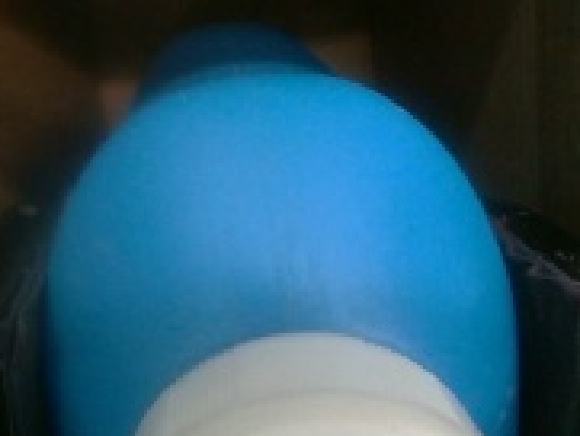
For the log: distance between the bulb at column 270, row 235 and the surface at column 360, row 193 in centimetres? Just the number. 1.1
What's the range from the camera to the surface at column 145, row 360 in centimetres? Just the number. 7.2
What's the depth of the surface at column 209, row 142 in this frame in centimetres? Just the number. 7.7
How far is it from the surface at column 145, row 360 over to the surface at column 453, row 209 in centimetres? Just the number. 3.9
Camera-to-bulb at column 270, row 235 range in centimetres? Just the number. 7.3
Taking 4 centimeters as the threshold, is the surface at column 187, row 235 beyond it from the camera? yes
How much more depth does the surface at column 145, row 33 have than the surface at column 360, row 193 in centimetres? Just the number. 14.8
